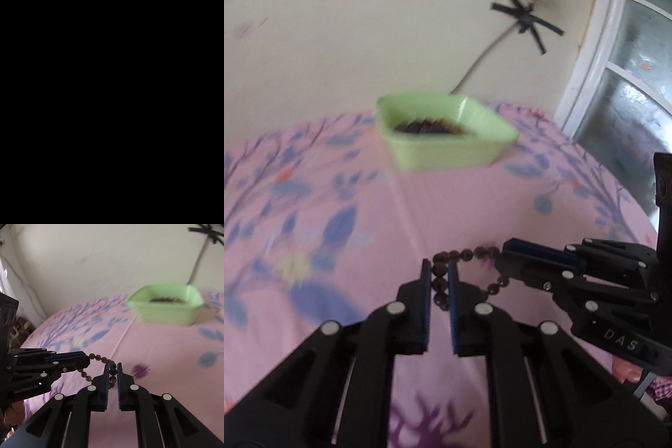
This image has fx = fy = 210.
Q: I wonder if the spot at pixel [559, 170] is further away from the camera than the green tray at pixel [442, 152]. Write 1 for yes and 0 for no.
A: 1
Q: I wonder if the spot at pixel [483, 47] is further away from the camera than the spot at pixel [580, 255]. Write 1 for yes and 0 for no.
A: 1
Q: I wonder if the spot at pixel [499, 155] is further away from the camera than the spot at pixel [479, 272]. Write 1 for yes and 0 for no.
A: 1
